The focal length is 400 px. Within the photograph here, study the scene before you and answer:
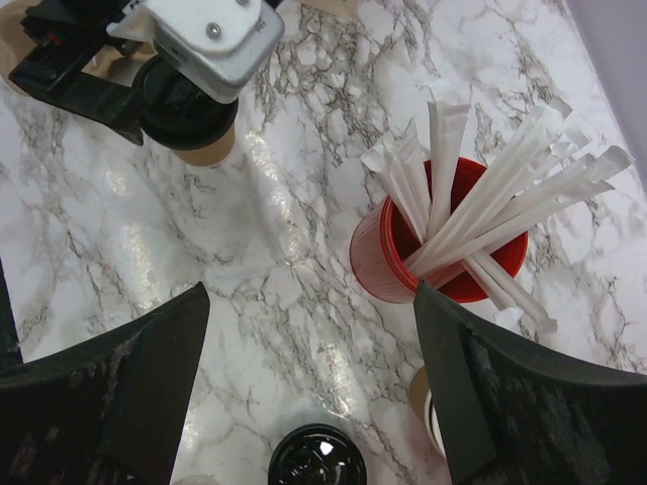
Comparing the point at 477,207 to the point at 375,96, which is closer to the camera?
the point at 477,207

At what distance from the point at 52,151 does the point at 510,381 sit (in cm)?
47.8

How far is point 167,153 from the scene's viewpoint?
1.378 ft

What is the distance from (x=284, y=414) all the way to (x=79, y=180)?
0.318m

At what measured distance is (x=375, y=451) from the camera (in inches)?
15.61

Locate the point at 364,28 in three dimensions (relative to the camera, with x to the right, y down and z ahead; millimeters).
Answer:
(45, -256, 468)

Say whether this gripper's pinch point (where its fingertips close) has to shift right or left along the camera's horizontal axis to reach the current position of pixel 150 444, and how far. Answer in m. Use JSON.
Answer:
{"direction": "left", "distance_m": 0.038}

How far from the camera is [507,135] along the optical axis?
0.468 m

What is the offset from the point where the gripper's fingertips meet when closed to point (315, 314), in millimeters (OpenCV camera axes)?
(-5, 53, 262)

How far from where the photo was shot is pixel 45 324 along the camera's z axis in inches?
15.01

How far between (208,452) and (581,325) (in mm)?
420

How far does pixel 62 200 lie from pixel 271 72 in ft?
0.853

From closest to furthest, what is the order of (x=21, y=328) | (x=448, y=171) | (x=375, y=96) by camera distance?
(x=448, y=171)
(x=21, y=328)
(x=375, y=96)

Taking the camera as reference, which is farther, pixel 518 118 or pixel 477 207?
pixel 518 118

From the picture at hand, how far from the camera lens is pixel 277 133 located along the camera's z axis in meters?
0.436

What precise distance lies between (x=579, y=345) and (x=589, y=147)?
0.778 ft

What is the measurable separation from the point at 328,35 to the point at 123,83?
9.20 inches

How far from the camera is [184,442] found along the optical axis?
14.91 inches

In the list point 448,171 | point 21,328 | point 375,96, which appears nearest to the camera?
point 448,171

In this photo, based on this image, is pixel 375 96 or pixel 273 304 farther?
pixel 375 96

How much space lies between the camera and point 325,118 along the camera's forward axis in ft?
1.460

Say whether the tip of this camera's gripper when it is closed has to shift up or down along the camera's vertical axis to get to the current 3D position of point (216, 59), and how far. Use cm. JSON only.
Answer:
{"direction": "up", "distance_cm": 9.6}

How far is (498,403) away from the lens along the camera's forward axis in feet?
0.256

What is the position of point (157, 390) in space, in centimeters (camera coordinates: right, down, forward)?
(-4.5, 3.8, 10.4)

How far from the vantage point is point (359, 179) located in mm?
439

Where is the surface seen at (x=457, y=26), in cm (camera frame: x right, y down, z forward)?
(16.1, -26.8, 48.3)

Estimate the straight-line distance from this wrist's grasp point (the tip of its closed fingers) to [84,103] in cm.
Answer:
15.5
